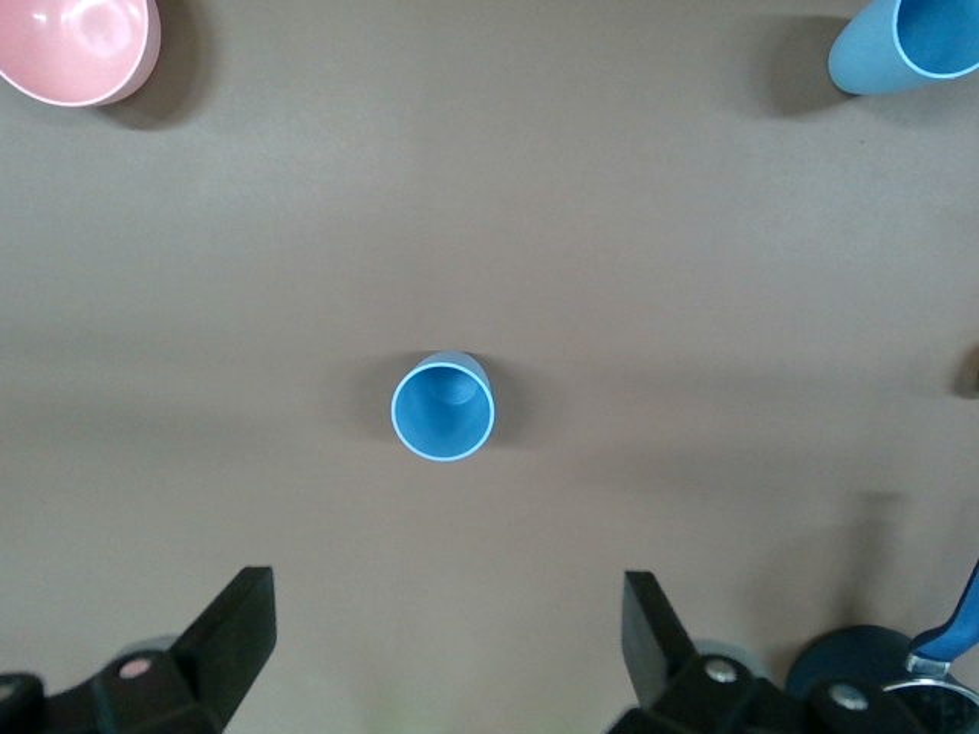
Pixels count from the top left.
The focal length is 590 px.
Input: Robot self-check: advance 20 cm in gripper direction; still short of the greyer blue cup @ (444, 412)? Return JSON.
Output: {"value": true}
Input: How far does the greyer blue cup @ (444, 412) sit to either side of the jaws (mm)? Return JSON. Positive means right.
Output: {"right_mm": -30}
